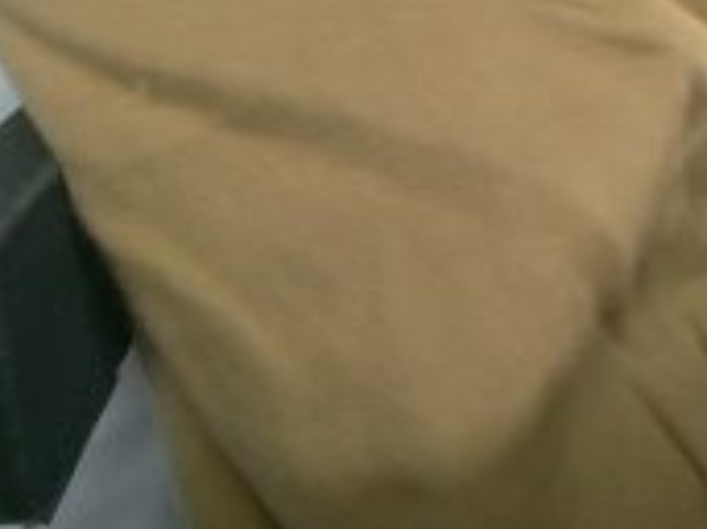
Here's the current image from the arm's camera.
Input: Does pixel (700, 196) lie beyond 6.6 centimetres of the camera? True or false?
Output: True.
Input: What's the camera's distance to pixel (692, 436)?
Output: Roughly 9.1 centimetres from the viewpoint.
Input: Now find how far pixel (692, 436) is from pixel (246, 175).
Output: I get 5.2 centimetres.
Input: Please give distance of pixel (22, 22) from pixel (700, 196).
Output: Roughly 7.2 centimetres in a straight line.
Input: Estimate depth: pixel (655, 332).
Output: The camera is 9.3 centimetres from pixel (655, 332).
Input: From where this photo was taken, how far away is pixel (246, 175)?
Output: The camera is 8.8 centimetres from pixel (246, 175).
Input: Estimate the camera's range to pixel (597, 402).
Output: Roughly 9.0 centimetres from the viewpoint.
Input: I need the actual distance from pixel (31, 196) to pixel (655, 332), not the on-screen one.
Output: 6.2 centimetres or so.
